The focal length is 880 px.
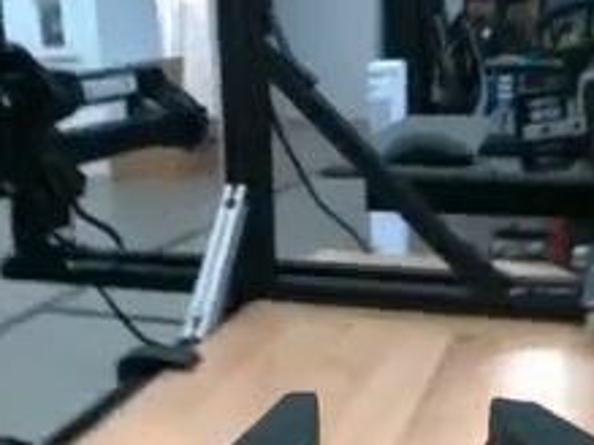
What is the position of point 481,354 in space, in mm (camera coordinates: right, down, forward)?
(145, 103, 677)

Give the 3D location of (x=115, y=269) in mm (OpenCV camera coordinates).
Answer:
(-182, 49, 892)

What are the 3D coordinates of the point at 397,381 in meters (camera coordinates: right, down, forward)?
(0.073, 0.115, 0.627)

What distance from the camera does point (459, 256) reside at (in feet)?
2.54

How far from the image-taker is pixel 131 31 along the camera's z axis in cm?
551.8

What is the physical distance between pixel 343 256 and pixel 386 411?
0.36 m

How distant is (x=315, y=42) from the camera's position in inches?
193.98

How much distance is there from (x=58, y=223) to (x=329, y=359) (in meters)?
0.38

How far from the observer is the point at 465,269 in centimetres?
77.5

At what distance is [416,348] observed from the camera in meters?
0.69

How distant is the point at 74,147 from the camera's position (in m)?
0.89

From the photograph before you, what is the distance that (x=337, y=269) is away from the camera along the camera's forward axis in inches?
33.82

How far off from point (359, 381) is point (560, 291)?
23.6cm

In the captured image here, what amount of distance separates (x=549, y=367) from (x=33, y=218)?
53.7 centimetres

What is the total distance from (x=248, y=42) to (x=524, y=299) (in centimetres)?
33.0

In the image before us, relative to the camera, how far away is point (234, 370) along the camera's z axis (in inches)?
26.05

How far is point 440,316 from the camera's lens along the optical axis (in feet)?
2.50
